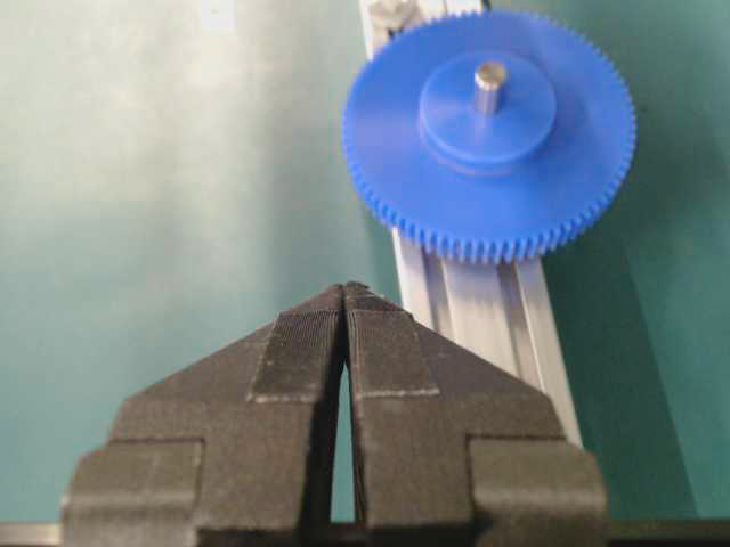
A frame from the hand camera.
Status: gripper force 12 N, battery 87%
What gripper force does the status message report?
12 N
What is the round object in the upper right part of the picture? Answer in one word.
Gear
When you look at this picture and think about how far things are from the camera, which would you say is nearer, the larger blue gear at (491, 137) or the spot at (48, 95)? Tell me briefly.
That would be the larger blue gear at (491, 137).
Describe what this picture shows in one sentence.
A dark two-fingered gripper points toward a blue toothed gear on a metal shaft, mounted over a silver metal rail on a green surface.
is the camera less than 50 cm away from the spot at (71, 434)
Yes
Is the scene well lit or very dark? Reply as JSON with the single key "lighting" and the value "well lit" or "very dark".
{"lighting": "well lit"}
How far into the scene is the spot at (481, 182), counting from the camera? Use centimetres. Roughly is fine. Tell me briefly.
The spot at (481, 182) sits about 29 cm away.
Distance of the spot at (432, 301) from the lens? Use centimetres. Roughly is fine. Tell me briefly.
It's about 31 cm away.
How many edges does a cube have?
Twelve edges
